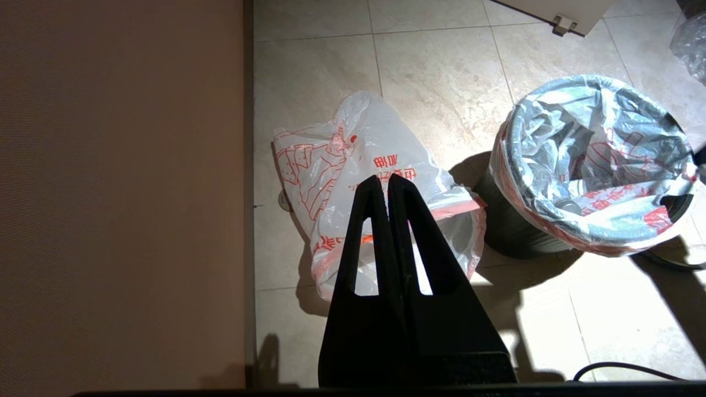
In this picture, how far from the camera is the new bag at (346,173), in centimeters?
57.5 cm

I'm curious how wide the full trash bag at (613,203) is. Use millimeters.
242 mm

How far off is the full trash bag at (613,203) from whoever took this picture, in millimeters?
452 mm

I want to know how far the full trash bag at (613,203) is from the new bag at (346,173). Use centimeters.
36.7 cm

